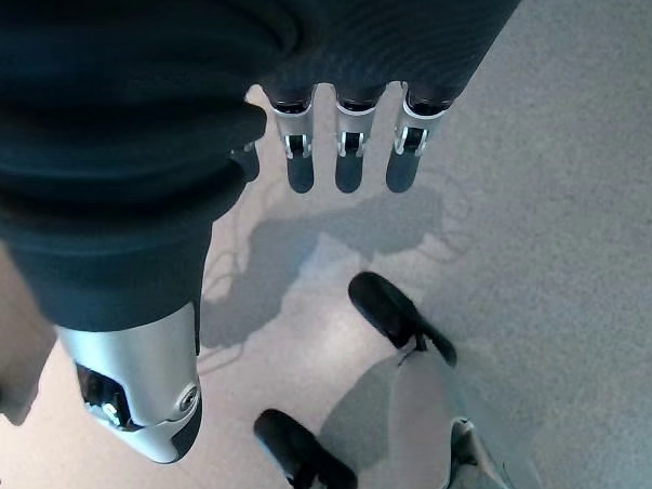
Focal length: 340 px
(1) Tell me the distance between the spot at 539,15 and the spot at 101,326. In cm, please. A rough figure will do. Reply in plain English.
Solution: Somewhere around 66 centimetres.
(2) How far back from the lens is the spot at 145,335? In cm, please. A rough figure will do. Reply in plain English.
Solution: That's 9 centimetres.
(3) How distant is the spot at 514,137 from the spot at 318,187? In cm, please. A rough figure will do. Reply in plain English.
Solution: Roughly 30 centimetres.
